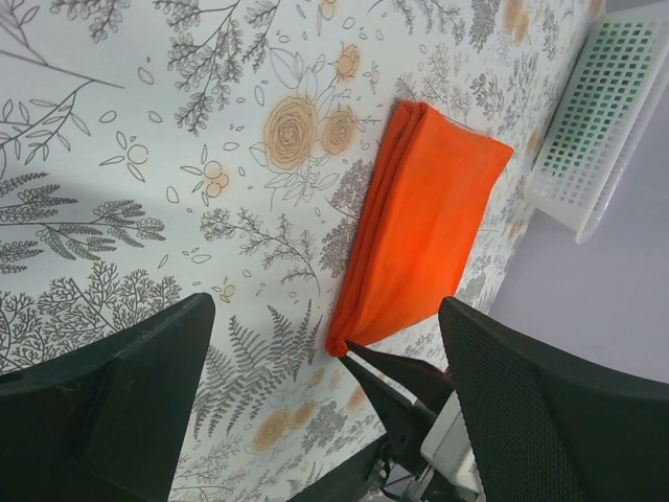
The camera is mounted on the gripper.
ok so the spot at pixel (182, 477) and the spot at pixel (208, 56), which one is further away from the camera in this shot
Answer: spot at pixel (182, 477)
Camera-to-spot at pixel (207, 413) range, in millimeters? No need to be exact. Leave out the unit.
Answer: 259
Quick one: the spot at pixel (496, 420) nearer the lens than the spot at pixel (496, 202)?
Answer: Yes
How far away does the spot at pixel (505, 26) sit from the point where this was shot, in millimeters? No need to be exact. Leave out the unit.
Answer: 372
